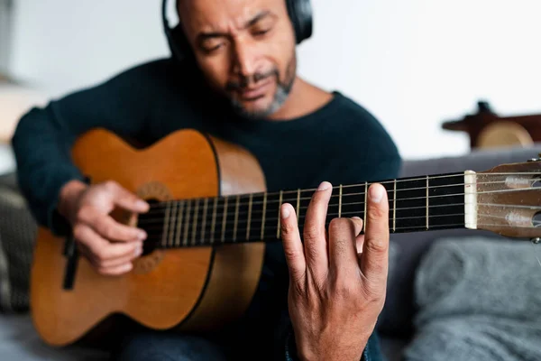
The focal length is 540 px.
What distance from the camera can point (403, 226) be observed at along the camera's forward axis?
66cm

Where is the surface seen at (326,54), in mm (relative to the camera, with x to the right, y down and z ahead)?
(177, -396, 1714)

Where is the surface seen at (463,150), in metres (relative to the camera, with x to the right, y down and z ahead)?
(0.61, -0.10, 1.73)

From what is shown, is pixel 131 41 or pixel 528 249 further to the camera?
pixel 131 41

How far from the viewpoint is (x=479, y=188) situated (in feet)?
2.03

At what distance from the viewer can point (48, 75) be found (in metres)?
3.05

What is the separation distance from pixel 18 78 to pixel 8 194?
4.83 ft

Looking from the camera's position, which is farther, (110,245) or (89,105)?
(89,105)

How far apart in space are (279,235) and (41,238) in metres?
0.76

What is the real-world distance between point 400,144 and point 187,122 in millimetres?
668

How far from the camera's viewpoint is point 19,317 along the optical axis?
159 cm

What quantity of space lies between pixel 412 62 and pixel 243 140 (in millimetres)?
573

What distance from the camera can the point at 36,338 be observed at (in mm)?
1321

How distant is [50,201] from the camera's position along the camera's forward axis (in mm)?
1221

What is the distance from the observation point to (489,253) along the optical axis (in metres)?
1.21

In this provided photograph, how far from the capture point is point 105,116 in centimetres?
133

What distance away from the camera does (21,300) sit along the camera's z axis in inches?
64.3

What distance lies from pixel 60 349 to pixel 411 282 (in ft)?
2.76

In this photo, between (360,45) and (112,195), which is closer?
(112,195)

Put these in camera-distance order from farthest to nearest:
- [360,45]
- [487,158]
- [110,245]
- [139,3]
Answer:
1. [139,3]
2. [360,45]
3. [487,158]
4. [110,245]

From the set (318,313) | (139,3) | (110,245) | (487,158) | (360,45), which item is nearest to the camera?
(318,313)

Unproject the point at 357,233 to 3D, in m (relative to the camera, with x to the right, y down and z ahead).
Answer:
(0.11, 0.07, 0.67)

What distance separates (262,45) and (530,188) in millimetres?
586
